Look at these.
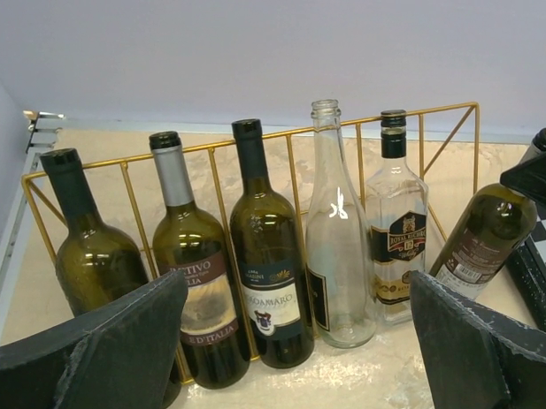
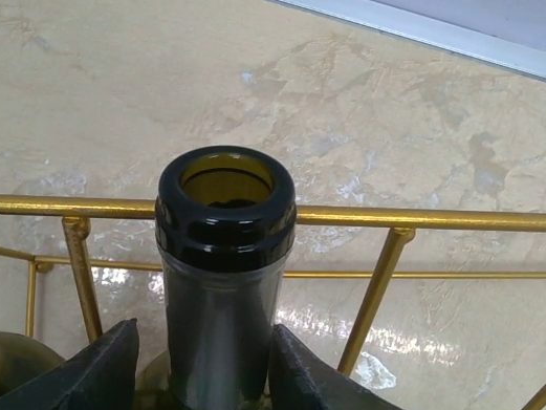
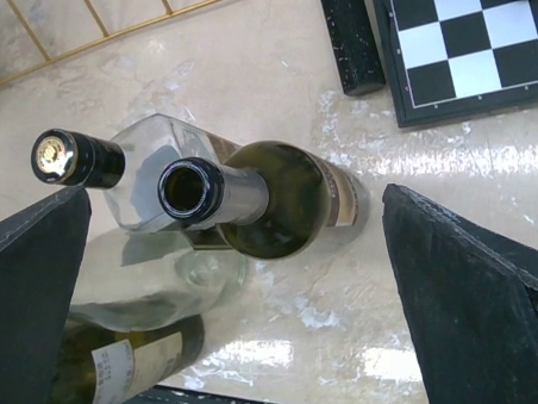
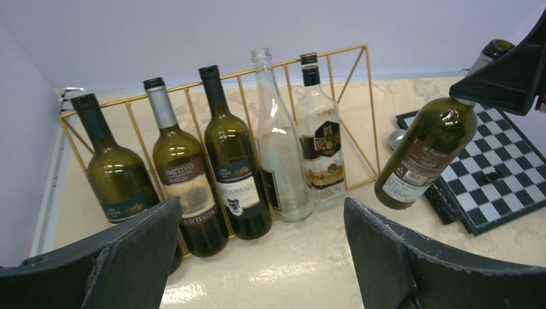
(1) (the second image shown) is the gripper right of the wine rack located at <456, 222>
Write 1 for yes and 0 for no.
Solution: 0
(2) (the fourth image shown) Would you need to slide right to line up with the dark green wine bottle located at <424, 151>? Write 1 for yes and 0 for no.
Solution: 1
